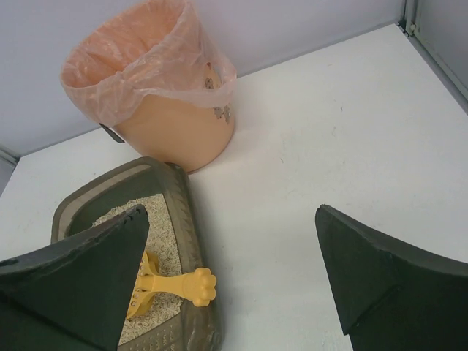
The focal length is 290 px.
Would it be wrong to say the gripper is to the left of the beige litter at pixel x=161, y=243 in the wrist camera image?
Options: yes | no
yes
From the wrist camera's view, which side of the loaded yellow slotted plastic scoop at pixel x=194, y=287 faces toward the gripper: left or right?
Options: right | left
right
